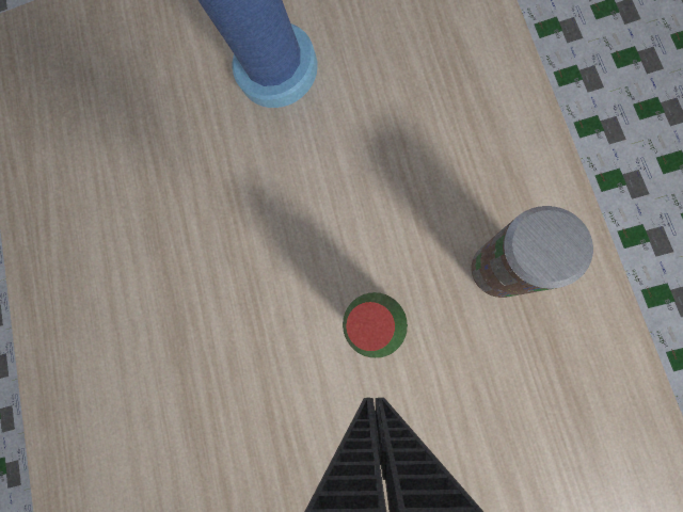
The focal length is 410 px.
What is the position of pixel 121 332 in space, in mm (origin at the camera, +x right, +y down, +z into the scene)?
(-232, 80, 431)

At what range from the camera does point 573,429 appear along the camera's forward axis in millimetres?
358

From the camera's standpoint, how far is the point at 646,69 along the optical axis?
1294 mm

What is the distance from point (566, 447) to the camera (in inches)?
14.03

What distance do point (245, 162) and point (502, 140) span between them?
0.263m

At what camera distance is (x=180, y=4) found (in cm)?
48.0

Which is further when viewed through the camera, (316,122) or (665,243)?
(665,243)

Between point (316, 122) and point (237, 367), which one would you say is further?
point (316, 122)

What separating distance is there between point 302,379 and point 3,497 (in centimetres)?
164.7

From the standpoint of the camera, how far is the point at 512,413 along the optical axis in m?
0.366

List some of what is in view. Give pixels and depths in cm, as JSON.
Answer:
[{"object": "can", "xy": [534, 254], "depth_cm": 25.5}, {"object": "bottle", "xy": [375, 324], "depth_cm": 25.4}]

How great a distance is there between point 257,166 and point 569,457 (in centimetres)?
40.2

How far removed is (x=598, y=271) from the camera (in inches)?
14.70

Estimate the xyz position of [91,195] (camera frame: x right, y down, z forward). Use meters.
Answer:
(-0.281, -0.068, 0.460)

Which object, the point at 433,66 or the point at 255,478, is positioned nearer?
the point at 255,478

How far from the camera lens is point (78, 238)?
0.454m

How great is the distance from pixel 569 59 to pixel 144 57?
1.358m

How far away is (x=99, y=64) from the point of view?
48.4cm
